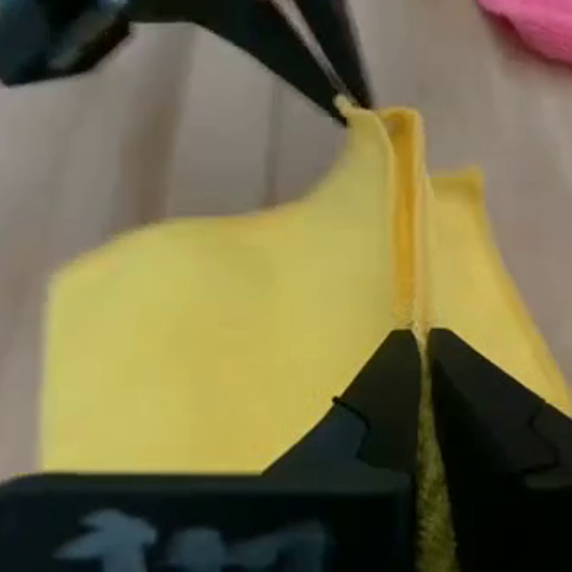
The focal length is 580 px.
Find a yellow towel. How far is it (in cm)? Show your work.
Pixel: (224, 315)
Opposite edges: (48, 329), (497, 253)
Span in the image = √((497 - 48)² + (329 - 253)²) = 455 px
Real span ≈ 15.8 cm
Distance = focal length × real span / span in the image = 580 × 15.8 / 455 = 20.1 cm
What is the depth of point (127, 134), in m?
0.26
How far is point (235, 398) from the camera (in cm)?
17.6
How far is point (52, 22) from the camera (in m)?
0.19
